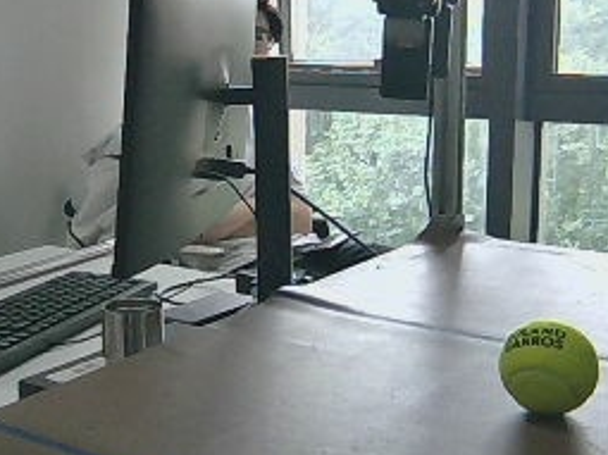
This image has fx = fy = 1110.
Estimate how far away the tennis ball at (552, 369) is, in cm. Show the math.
Physical span ≈ 6.4 cm
Edge pixels: (514, 331), (583, 400)
Span in the image = √((583 - 514)² + (400 - 331)²) = 98 px
Depth = focal length · physical span / span in the image = 1110 · 6.4 / 98 = 72.5 cm
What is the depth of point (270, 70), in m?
1.233
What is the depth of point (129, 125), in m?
1.043
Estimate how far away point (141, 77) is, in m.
1.042
